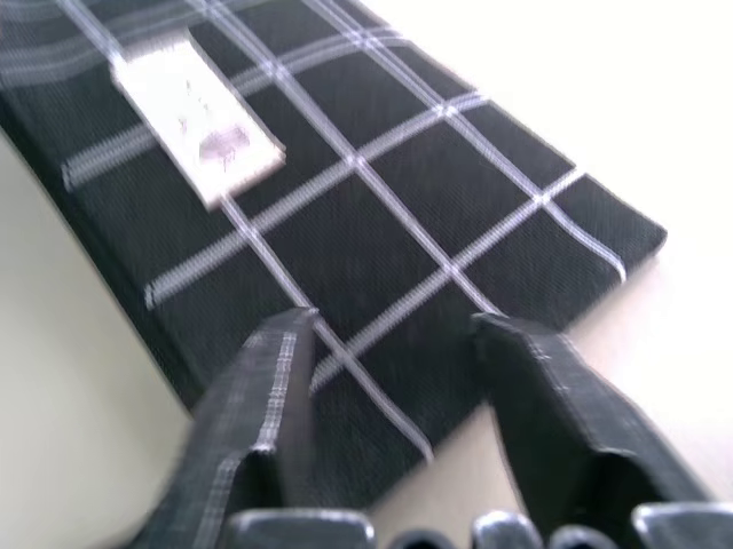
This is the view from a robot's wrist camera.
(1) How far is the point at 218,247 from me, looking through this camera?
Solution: 10.7 cm
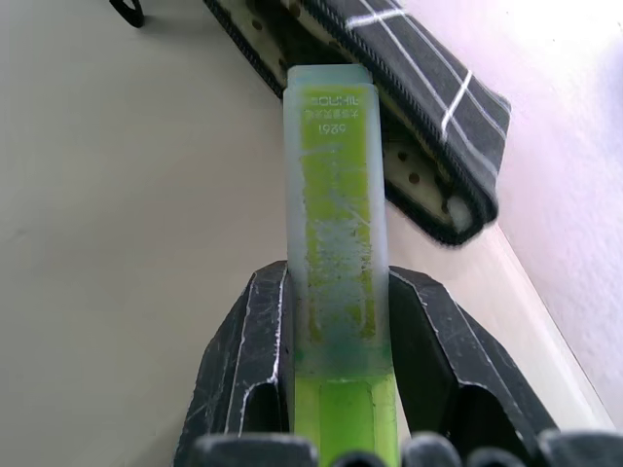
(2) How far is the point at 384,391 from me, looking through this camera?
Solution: 8.6 cm
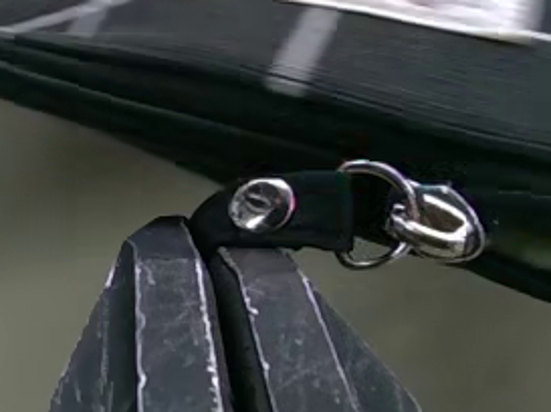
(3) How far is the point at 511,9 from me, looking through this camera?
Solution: 11.8 cm
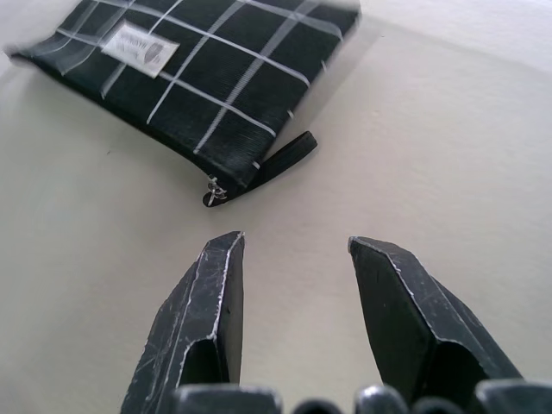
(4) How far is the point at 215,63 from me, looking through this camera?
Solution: 19.8 cm
